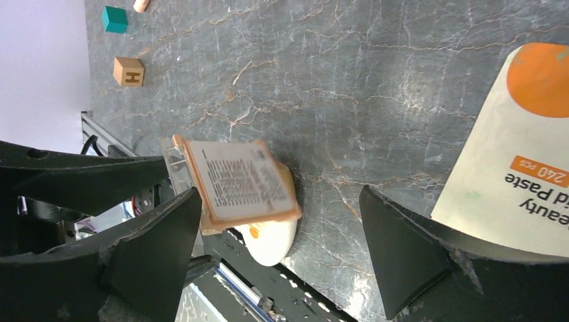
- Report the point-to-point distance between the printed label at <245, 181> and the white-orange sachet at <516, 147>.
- 146 mm.
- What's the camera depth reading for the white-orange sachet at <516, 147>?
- 135 mm.
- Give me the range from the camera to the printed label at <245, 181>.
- 189 mm.
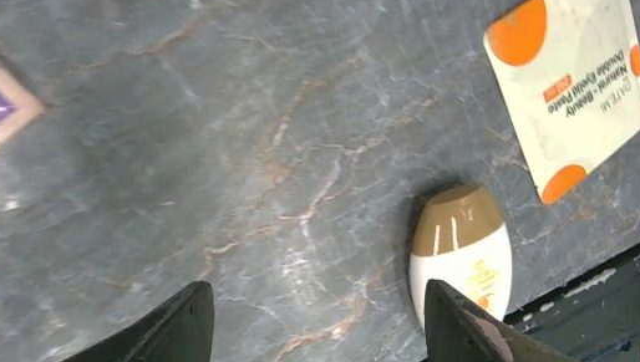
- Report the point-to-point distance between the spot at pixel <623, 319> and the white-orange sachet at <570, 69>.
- 189 mm.
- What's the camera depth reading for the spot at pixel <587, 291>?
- 350 mm.
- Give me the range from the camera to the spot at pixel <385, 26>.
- 256 mm.
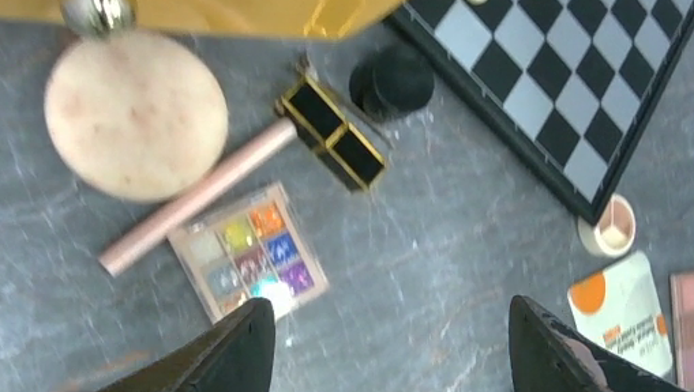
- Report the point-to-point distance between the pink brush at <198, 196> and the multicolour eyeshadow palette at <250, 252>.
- 43 mm.
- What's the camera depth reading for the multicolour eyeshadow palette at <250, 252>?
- 341 mm.
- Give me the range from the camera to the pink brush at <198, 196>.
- 327 mm.
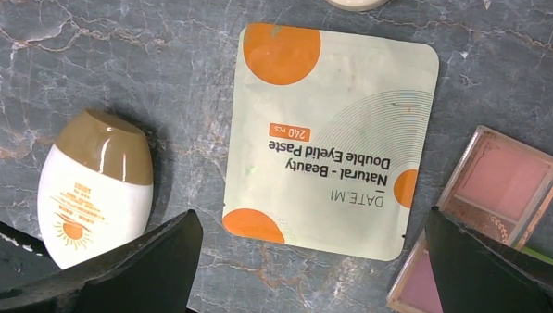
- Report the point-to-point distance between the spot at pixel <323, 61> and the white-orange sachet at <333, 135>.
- 37 mm.
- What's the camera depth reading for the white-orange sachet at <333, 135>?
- 202 mm.
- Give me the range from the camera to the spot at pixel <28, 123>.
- 246 mm.
